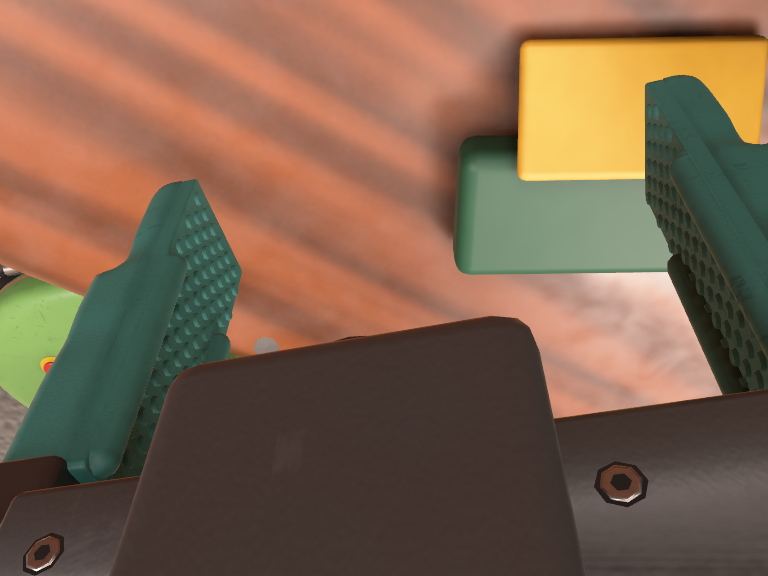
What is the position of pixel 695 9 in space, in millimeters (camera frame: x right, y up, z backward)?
(127, 114, -288)

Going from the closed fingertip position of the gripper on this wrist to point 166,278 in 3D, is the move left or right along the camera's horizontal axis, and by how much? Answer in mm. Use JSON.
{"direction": "left", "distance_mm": 48}

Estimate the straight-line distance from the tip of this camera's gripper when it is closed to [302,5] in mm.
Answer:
166

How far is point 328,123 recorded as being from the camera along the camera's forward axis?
0.322 meters

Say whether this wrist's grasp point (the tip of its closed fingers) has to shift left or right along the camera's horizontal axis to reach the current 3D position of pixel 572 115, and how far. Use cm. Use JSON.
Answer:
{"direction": "right", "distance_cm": 7.0}

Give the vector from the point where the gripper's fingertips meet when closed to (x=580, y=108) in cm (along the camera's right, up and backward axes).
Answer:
(7.4, 5.2, -13.8)

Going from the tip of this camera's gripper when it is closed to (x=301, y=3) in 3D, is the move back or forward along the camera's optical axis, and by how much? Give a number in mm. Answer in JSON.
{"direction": "forward", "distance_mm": 130}

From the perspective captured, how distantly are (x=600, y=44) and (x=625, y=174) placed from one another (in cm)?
5.4

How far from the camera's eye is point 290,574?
0.044 m

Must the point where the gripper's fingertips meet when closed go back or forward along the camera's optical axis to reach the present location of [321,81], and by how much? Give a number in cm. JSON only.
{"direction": "forward", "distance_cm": 15.2}

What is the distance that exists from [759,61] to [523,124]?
9.9cm

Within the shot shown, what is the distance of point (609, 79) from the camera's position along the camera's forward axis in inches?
11.49

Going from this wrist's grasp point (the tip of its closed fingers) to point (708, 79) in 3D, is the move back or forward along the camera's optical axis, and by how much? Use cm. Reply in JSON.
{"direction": "forward", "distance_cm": 13.5}

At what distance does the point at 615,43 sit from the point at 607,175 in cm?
5.3

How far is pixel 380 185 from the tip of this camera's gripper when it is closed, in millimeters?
190

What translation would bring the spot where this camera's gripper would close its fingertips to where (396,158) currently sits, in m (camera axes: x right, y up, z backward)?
(-0.003, 0.039, -0.178)

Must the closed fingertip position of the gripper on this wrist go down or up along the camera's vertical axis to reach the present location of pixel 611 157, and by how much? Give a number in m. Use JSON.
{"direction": "up", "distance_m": 0.033}

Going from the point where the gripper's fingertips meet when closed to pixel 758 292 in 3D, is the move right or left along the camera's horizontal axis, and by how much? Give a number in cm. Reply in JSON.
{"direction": "right", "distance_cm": 4.1}

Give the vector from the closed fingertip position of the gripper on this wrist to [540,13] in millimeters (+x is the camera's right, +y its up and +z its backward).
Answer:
(56, 90, -133)

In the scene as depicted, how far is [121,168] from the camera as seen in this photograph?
338 mm
